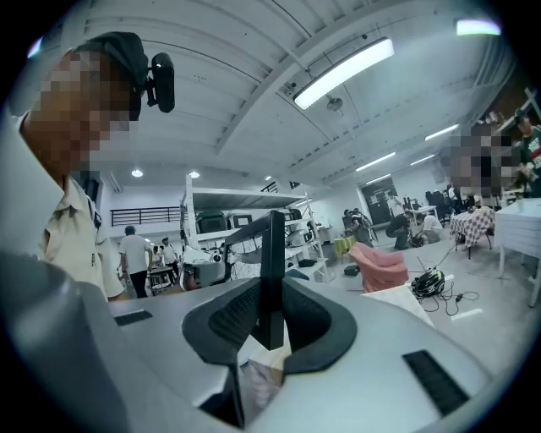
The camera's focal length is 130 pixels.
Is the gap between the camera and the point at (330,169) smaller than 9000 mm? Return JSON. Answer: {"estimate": true}
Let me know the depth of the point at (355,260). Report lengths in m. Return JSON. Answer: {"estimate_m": 1.348}
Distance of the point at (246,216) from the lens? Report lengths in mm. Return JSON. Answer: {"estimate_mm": 1522}
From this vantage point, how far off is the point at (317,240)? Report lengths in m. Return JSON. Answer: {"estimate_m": 2.236}
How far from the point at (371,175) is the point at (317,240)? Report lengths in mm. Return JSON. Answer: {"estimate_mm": 5095}
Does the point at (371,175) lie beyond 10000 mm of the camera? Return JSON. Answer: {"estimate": false}
